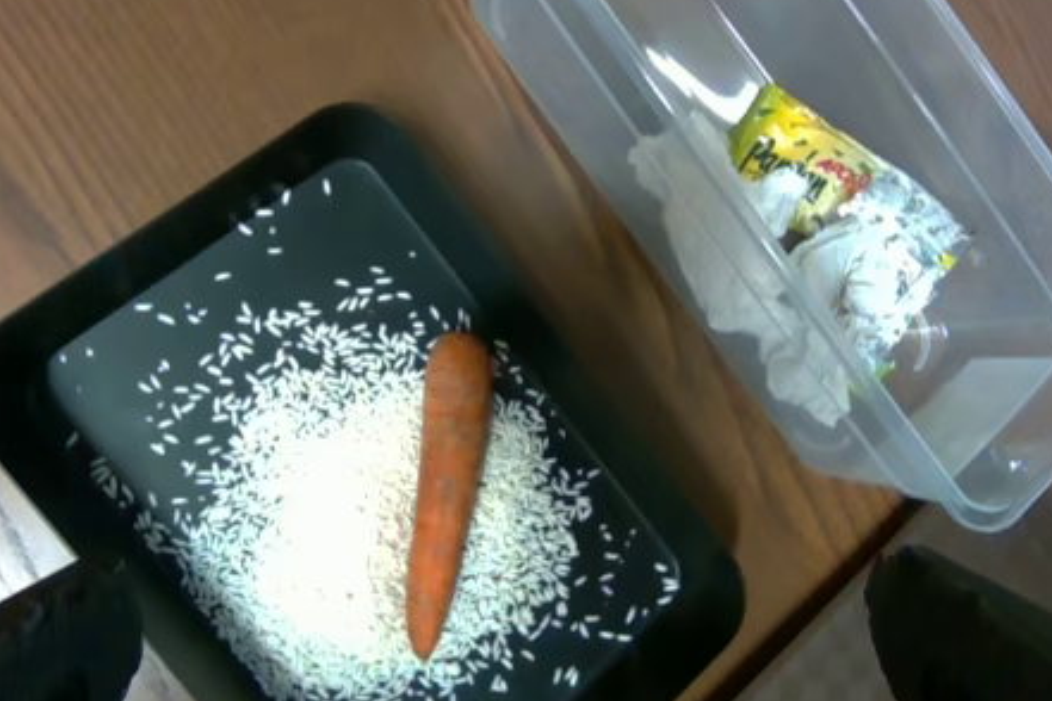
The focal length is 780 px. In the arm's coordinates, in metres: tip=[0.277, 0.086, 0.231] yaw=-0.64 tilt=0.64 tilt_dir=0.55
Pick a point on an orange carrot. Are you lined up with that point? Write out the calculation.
Orange carrot: at (447, 485)
Where the gripper would land if it went straight down: (344, 470)
Error right in the image ≈ 0.039 m
Error up in the image ≈ -0.004 m
Image right, in the arm's axes = (cos(yaw), sin(yaw)) = (cos(-0.64), sin(-0.64)) = (0.802, -0.597)
Image up, in the arm's axes = (-sin(yaw), cos(yaw)) = (0.597, 0.802)
Move = error right * image right + error up * image up = 0.039 * (0.802, -0.597) + (-0.004) * (0.597, 0.802) = (0.029, -0.026) m
Target = tip + move = (0.277, 0.086) + (0.029, -0.026) = (0.306, 0.060) m
Length of the move = sqrt(0.029^2 + (-0.026)^2) = 0.039 m
Lined up (within 0.02 m)? 0.039 >= 0.02, so no
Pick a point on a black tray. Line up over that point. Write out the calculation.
Black tray: at (41, 365)
Where the gripper would land if it went straight down: (344, 470)
Error right in the image ≈ -0.117 m
Error up in the image ≈ 0.040 m
Image right, in the arm's axes = (cos(yaw), sin(yaw)) = (cos(-0.64), sin(-0.64)) = (0.802, -0.597)
Image up, in the arm's axes = (-sin(yaw), cos(yaw)) = (0.597, 0.802)
Move = error right * image right + error up * image up = -0.117 * (0.802, -0.597) + 0.040 * (0.597, 0.802) = (-0.070, 0.102) m
Target = tip + move = (0.277, 0.086) + (-0.070, 0.102) = (0.207, 0.188) m
Length of the move = sqrt((-0.070)^2 + 0.102^2) = 0.124 m
Lined up to begin with (within 0.02 m)? 0.124 >= 0.02, so no
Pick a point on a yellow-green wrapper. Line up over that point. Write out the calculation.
Yellow-green wrapper: at (840, 184)
Where the gripper would land if it went straight down: (344, 470)
Error right in the image ≈ 0.215 m
Error up in the image ≈ 0.129 m
Image right, in the arm's axes = (cos(yaw), sin(yaw)) = (cos(-0.64), sin(-0.64)) = (0.802, -0.597)
Image up, in the arm's axes = (-sin(yaw), cos(yaw)) = (0.597, 0.802)
Move = error right * image right + error up * image up = 0.215 * (0.802, -0.597) + 0.129 * (0.597, 0.802) = (0.249, -0.025) m
Target = tip + move = (0.277, 0.086) + (0.249, -0.025) = (0.526, 0.061) m
Length of the move = sqrt(0.249^2 + (-0.025)^2) = 0.250 m
Lined up to begin with (within 0.02 m)? 0.250 >= 0.02, so no
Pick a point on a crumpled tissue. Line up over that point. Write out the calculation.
Crumpled tissue: at (733, 282)
Where the gripper would land if it went straight down: (344, 470)
Error right in the image ≈ 0.148 m
Error up in the image ≈ 0.078 m
Image right, in the arm's axes = (cos(yaw), sin(yaw)) = (cos(-0.64), sin(-0.64)) = (0.802, -0.597)
Image up, in the arm's axes = (-sin(yaw), cos(yaw)) = (0.597, 0.802)
Move = error right * image right + error up * image up = 0.148 * (0.802, -0.597) + 0.078 * (0.597, 0.802) = (0.165, -0.026) m
Target = tip + move = (0.277, 0.086) + (0.165, -0.026) = (0.442, 0.060) m
Length of the move = sqrt(0.165^2 + (-0.026)^2) = 0.167 m
Lined up to begin with (within 0.02 m)? 0.167 >= 0.02, so no
